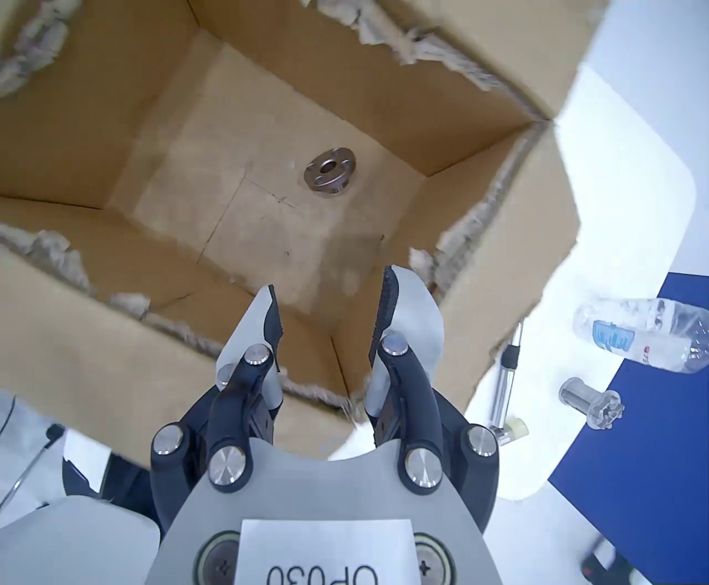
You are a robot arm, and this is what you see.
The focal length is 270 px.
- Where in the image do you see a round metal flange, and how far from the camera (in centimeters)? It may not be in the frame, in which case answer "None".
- (330,172), 28.2cm
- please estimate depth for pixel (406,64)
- 16.5cm
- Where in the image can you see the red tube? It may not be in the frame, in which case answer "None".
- None
